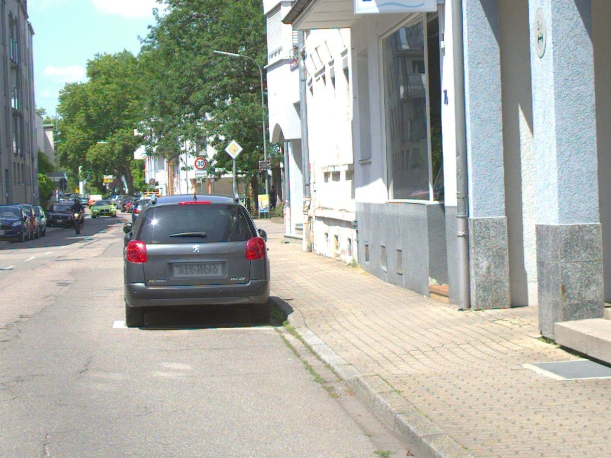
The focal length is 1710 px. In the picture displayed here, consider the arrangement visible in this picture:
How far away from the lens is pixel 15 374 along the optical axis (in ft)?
48.6

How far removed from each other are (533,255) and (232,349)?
358 centimetres

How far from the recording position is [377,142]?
1082 inches

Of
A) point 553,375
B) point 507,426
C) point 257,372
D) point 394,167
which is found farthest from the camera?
point 394,167

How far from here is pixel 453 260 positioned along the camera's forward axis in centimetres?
2054

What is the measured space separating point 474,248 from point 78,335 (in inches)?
177

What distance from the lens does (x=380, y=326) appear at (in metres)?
18.4

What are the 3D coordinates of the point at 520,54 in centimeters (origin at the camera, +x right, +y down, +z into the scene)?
(229, -185, 1835)

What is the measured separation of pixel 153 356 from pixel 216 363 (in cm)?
106

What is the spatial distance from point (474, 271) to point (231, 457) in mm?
8443

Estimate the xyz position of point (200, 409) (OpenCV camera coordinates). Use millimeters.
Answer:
(-764, 1306, 12451)

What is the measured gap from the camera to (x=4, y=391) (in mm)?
13495

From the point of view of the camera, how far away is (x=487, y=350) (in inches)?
599

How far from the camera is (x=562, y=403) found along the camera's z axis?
37.3 ft

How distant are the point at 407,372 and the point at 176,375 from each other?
2.02 metres

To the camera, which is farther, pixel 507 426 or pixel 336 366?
pixel 336 366

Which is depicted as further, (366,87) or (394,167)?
(366,87)

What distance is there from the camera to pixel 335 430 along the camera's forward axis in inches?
445

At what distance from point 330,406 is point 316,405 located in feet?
0.36

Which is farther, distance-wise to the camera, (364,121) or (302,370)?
(364,121)

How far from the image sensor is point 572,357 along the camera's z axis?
14.2 metres

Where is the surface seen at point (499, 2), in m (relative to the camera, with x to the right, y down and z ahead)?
(2.05, -2.37, 18.11)

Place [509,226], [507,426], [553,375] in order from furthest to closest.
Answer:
[509,226], [553,375], [507,426]
